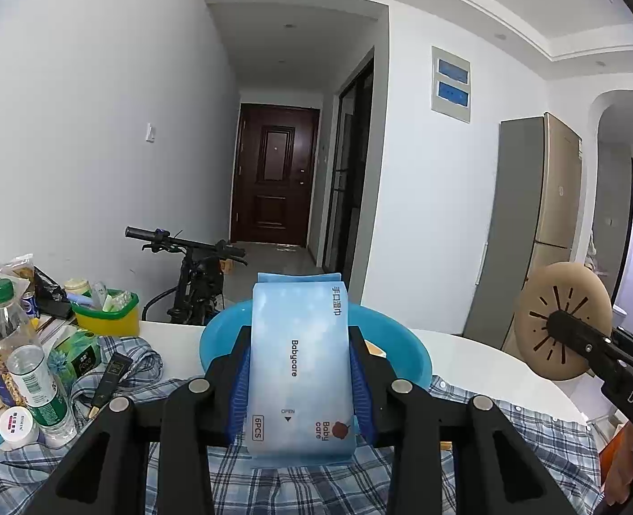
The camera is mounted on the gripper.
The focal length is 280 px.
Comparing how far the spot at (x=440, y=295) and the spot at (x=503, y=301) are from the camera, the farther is the spot at (x=440, y=295).
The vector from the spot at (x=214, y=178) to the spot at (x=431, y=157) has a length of 221 centimetres.
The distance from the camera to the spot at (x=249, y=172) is 400 centimetres.
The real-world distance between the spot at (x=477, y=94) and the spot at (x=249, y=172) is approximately 334 centimetres.
